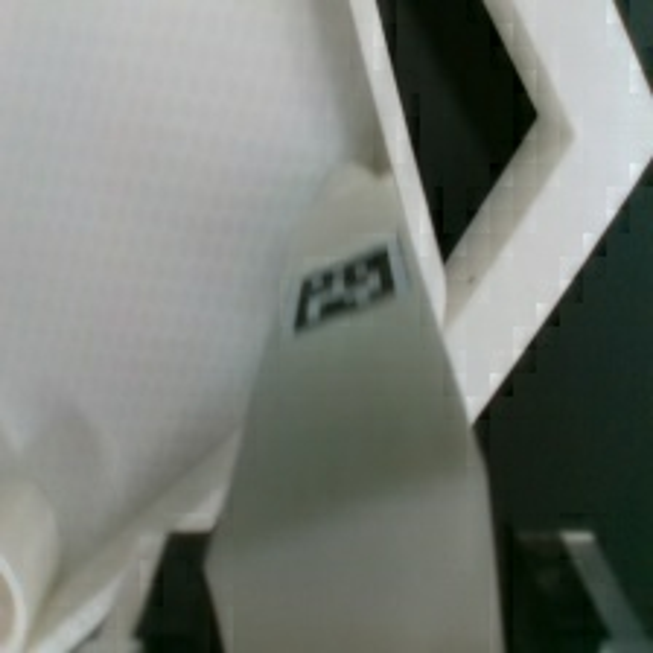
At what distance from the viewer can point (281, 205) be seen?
17.3 cm

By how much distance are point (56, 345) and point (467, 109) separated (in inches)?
6.57

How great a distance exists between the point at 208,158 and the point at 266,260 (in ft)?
0.098

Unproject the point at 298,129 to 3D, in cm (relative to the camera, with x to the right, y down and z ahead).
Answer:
(-1.2, -3.9, 16.8)

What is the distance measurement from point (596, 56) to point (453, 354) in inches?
2.58

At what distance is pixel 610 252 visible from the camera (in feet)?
0.576

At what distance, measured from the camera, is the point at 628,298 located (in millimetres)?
179

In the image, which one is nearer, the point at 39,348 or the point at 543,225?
the point at 543,225

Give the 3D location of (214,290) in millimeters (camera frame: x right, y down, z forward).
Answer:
(-46, -7, 180)

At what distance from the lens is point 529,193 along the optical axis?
0.149 metres

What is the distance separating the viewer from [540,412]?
0.189 meters

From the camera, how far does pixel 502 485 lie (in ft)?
0.643

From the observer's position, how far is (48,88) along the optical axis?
0.543 ft

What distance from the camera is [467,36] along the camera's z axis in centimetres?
16.0

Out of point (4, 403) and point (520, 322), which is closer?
point (520, 322)

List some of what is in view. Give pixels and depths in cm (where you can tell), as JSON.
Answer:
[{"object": "tabletop", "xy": [147, 234], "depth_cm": 17.6}, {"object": "leg", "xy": [351, 467]}]

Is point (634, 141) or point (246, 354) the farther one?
point (246, 354)

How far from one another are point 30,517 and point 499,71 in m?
0.214
